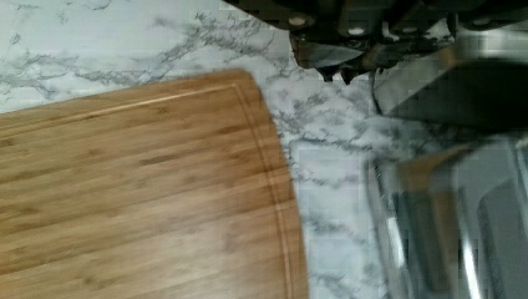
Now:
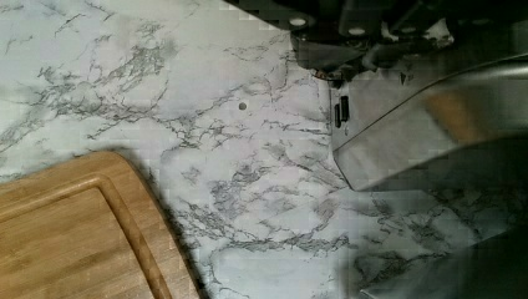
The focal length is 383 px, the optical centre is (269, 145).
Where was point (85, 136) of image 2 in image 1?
[222, 60]
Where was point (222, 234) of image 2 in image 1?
[297, 132]
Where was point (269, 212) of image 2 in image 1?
[327, 124]
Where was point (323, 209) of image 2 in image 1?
[359, 127]
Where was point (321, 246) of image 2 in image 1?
[355, 148]
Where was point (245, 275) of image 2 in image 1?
[309, 157]
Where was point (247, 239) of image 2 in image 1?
[311, 138]
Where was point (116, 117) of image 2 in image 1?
[241, 52]
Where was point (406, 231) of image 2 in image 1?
[407, 148]
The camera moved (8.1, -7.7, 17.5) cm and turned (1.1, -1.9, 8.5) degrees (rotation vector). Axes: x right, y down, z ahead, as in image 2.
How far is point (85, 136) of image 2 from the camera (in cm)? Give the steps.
Same point in image 1: (222, 60)
Lens distortion: small
Corrected for the turn = (222, 60) rotated by (-1.1, 1.9, -8.5) degrees = (224, 75)
Disparity in x = 224 - 85 = 139 px
Pixels from centre = 224 - 269 = -45 px
Depth = (focal length × move right - pixels from centre × move ahead) / disparity = (383 × 8.1 - (-45) × 17.5) / 139 = (3102.3 - (-787.5)) / 139 = 3889.8 / 139 = 28.0 cm
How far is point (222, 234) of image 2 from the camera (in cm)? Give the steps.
Same point in image 1: (297, 132)
Lens distortion: small
Corrected for the turn = (297, 132) rotated by (-1.1, 1.9, -8.5) degrees = (308, 134)
Disparity in y = 134 - 234 = -100 px
Pixels from centre = 134 - 145 = -11 px
Depth = (focal length × move down - pixels from centre × move ahead) / disparity = (383 × (-7.7) - (-11) × 17.5) / (-100) = (-2949.1 - (-192.5)) / (-100) = -2756.6 / (-100) = 27.6 cm
